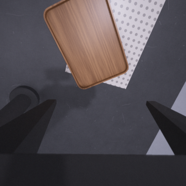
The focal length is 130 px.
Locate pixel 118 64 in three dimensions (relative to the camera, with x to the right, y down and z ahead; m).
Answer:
(0.077, -0.086, 0.390)

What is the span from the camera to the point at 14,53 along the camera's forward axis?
370mm

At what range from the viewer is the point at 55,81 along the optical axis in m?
0.408

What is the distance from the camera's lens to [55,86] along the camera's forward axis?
1.364ft

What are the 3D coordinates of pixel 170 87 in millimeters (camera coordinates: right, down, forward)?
(264, -17, 432)

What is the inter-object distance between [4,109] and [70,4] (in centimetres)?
31.1

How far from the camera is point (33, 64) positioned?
0.384 metres

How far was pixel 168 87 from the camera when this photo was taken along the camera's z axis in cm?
43.1

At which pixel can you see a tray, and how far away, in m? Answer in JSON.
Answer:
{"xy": [87, 40], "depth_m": 0.358}

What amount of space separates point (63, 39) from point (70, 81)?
0.124 m

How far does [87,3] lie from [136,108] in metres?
0.359

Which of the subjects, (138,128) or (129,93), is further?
(138,128)

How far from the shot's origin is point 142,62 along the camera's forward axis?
39.2 cm

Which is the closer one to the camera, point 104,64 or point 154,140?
point 104,64

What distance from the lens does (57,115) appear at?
463mm

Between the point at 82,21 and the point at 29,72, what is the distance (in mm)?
220

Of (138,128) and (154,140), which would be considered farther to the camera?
(154,140)

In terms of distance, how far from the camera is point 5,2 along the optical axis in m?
0.318
